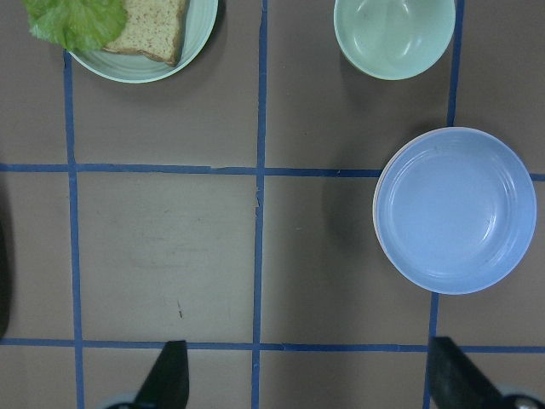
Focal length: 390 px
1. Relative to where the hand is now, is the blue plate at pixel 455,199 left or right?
That's right.
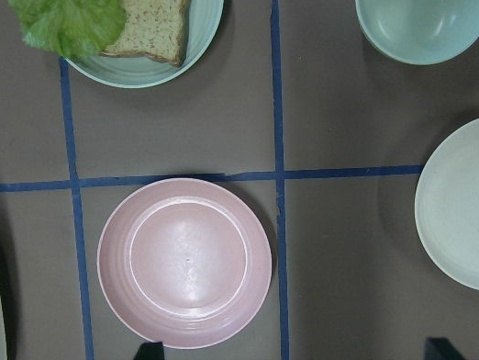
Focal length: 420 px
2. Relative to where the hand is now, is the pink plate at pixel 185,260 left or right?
That's left.
